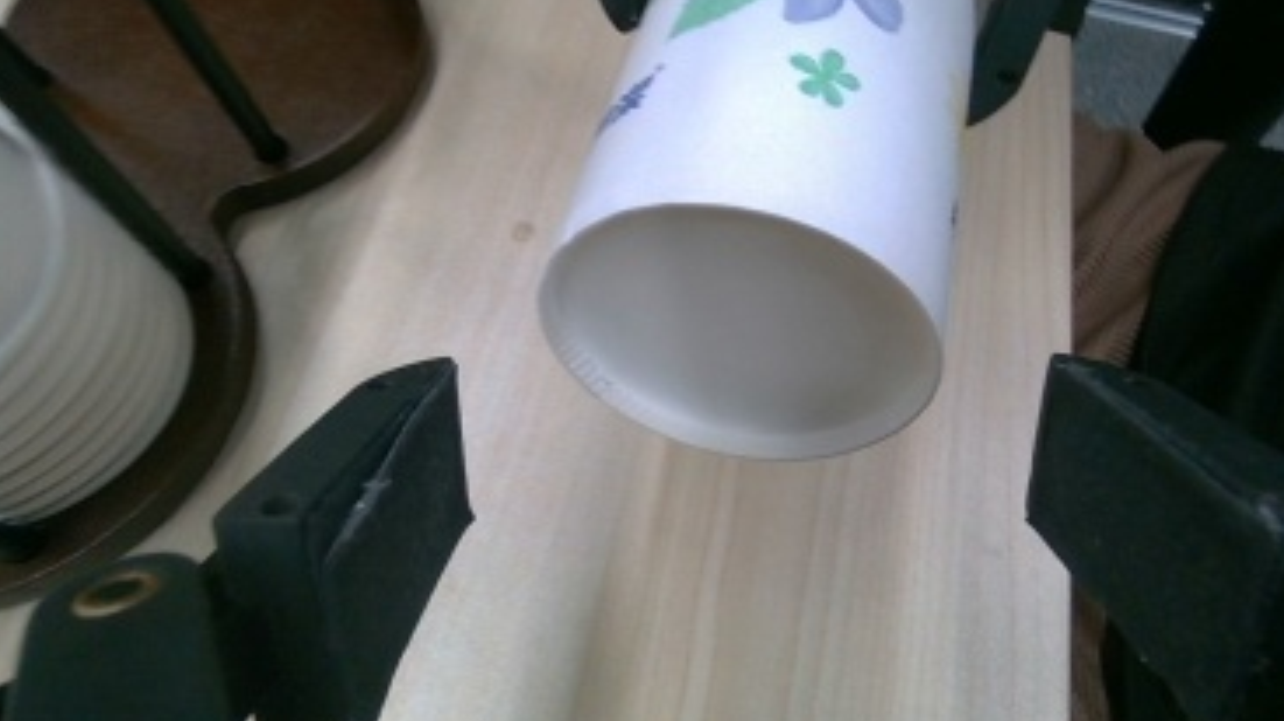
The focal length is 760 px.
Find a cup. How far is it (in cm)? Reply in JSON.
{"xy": [743, 281], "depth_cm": 9.2}
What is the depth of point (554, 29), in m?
0.230
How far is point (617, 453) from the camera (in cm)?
18.1
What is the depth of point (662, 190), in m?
0.085
